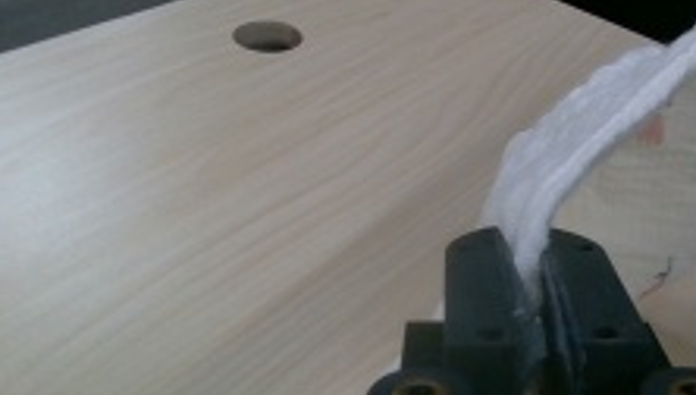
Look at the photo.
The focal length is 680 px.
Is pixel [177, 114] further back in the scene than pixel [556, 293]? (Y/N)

Y

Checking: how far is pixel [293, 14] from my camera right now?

550 millimeters

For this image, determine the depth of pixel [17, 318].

312 millimeters

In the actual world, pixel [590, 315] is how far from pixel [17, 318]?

291 millimeters

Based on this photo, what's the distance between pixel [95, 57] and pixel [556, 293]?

451 millimeters

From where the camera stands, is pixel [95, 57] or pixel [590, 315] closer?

Pixel [590, 315]

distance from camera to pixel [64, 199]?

373 millimeters

